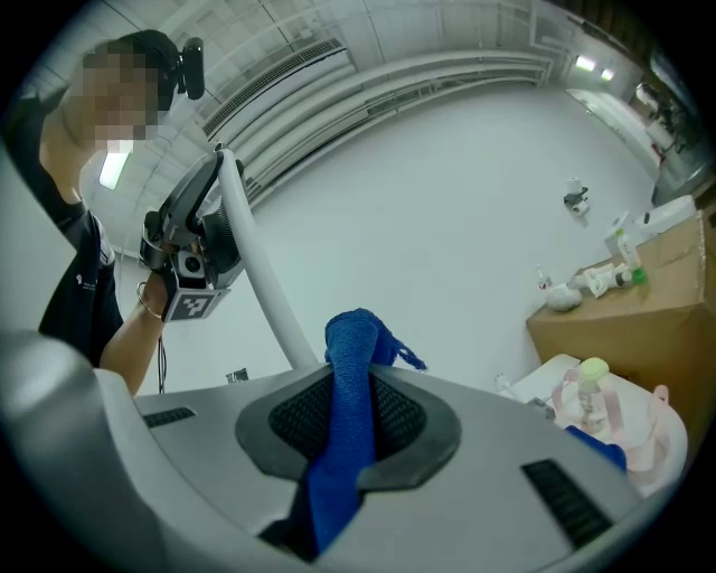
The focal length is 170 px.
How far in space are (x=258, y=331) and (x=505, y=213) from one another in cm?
193.4

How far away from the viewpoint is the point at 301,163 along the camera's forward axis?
132.1 centimetres

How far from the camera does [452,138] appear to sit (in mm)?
1022

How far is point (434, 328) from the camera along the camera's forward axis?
2.701ft

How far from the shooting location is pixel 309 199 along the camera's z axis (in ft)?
4.358

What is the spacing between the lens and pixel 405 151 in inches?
44.48

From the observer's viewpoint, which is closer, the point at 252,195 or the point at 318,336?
the point at 318,336

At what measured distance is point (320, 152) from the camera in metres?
1.281

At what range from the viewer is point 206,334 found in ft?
4.907

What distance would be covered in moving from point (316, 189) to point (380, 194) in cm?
58.9

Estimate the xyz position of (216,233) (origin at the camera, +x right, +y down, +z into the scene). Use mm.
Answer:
(-179, -62, 177)

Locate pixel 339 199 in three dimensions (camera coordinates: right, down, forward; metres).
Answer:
(-0.122, -0.627, 1.220)

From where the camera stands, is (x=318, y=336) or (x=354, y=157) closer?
(x=318, y=336)

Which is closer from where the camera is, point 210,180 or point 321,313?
point 210,180

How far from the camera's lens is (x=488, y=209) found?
0.841 m

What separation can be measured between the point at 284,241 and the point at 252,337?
2.767ft

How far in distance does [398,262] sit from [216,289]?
91.0 cm
